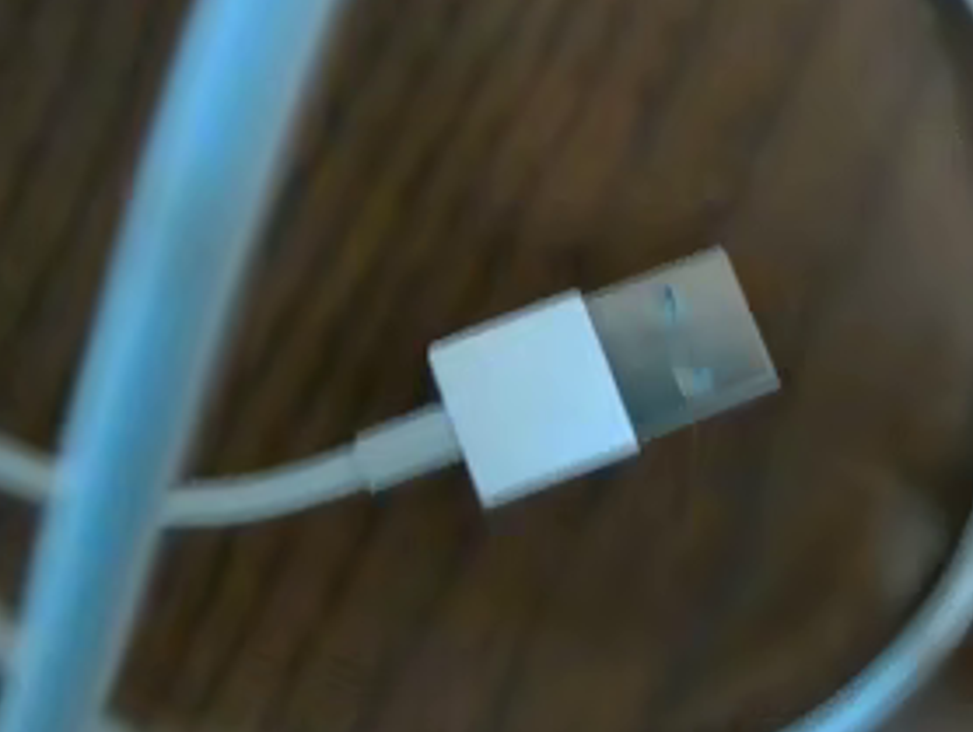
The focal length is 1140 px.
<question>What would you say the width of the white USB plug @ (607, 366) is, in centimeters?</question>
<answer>1.4</answer>
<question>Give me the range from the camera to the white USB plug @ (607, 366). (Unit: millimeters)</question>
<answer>94</answer>
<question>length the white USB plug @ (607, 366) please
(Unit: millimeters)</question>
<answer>27</answer>
